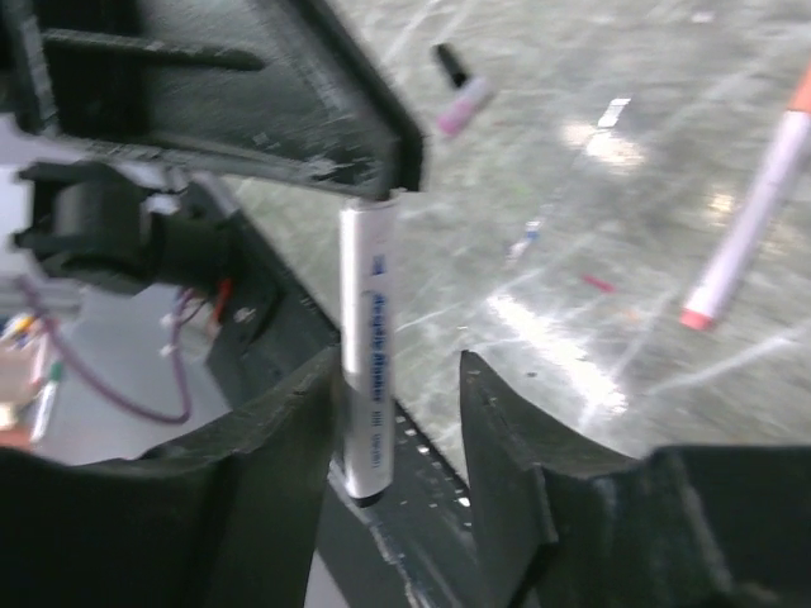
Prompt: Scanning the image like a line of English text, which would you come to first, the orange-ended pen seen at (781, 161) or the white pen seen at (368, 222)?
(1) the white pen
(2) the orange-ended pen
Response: (1)

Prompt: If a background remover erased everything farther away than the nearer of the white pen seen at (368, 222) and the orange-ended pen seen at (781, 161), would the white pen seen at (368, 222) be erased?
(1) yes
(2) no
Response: (2)

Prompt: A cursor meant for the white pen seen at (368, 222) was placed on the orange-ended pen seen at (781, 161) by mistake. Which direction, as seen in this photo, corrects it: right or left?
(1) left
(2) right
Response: (1)

